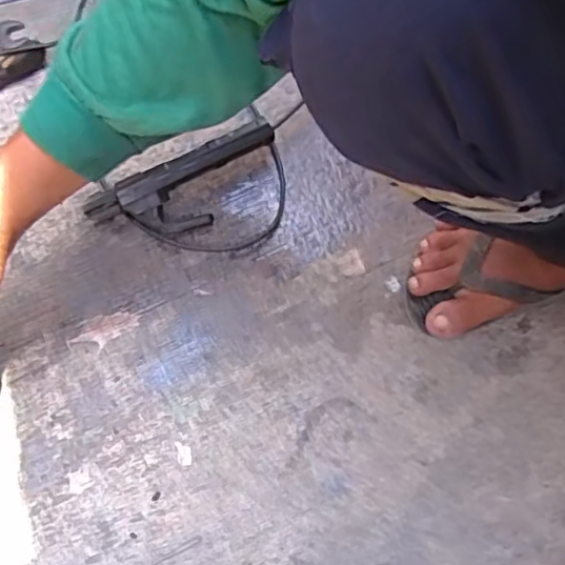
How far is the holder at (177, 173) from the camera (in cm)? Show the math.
Opposite edges: (88, 219), (273, 128)
Actual size ≈ 18.9 cm
Apparent size = √((273 − 88)² + (219 − 128)²) = 206 px
Focal length ≈ 640 px
Distance = focal length × actual size ÷ apparent size = 640 × 18.9 ÷ 206 = 58.7 cm
